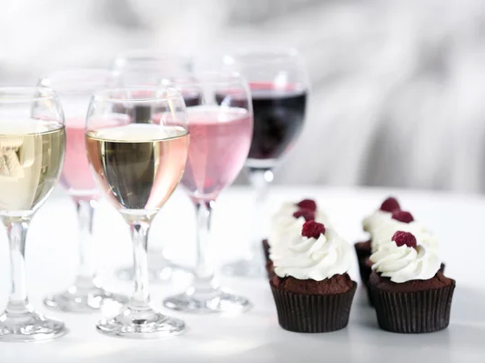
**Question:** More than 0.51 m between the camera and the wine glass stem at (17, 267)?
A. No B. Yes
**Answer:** B

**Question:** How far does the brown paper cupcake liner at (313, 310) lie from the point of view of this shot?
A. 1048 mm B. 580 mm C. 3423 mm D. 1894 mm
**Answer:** A

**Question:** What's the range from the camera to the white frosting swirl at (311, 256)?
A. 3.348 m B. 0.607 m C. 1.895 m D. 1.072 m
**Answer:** D

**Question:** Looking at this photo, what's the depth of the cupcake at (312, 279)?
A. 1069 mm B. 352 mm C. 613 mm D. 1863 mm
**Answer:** A

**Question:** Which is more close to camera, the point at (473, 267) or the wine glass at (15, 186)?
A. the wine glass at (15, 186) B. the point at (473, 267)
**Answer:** A

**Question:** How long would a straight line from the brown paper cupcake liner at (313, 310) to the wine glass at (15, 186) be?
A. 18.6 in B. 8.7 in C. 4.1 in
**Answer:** B

